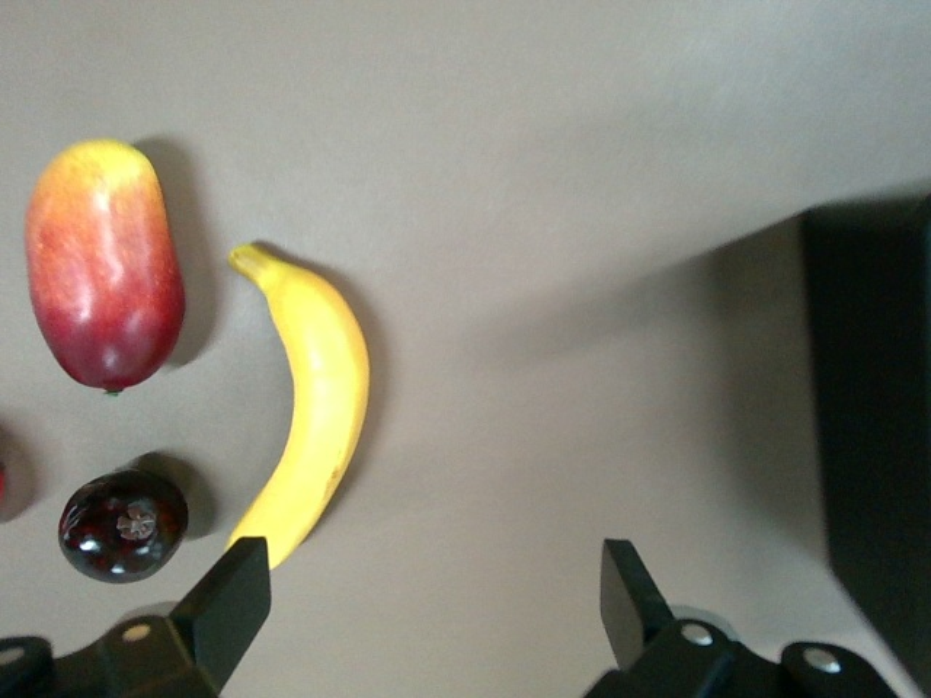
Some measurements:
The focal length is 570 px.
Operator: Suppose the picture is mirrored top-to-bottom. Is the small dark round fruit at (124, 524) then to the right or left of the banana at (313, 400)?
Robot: Left
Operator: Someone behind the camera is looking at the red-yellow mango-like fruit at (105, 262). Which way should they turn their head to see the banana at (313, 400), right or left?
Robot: Right
